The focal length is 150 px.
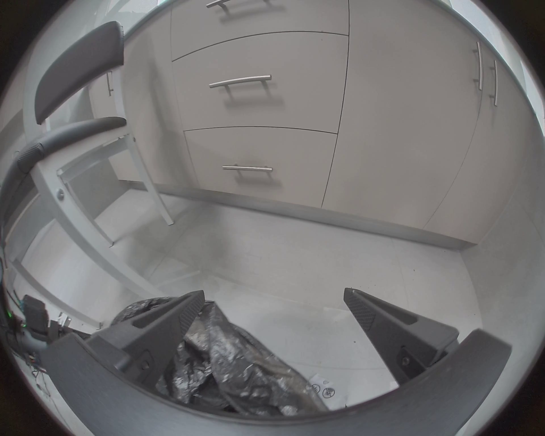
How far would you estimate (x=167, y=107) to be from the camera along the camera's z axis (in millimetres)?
329

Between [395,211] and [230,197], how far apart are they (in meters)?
0.607

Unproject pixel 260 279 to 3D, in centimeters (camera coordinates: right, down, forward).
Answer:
(-3.5, 17.1, 39.5)

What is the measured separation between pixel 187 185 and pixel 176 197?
0.696 feet

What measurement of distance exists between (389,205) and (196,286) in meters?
0.609

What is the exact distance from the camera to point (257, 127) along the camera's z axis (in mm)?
334

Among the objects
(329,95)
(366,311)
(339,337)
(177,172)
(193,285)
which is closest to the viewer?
(366,311)

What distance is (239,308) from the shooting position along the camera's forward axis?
1.092ft

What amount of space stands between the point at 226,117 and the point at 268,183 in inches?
8.69

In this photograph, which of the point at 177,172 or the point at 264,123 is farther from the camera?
the point at 177,172

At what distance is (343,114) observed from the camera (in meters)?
0.259

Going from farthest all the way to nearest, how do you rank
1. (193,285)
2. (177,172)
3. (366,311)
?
(177,172) → (193,285) → (366,311)

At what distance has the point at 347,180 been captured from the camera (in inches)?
14.18

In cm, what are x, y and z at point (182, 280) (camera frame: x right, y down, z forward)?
(-27.1, 18.5, 38.0)

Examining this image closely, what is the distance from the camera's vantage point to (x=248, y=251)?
465mm

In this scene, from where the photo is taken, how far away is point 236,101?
29.6 cm

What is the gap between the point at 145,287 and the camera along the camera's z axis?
1.125 ft

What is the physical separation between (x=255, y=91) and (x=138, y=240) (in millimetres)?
683

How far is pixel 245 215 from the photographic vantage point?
0.593 m

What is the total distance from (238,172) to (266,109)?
20.6 cm

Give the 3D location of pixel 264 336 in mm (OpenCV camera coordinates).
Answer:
(-21, 274, 284)

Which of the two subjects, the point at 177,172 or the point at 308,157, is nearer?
the point at 308,157

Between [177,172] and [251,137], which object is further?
[177,172]
